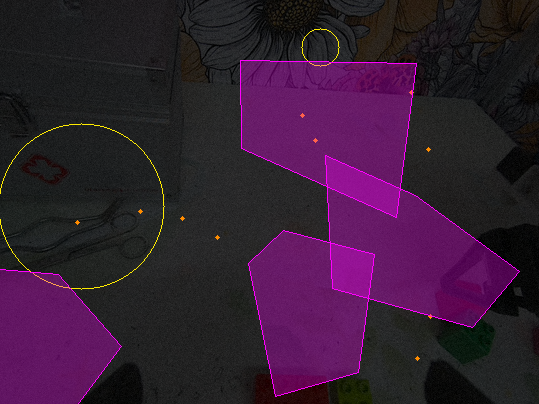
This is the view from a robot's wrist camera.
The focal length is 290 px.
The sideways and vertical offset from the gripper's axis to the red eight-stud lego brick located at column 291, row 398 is 0.003 m to the right and 0.150 m down.
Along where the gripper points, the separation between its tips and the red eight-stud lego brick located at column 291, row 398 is 0.091 m.
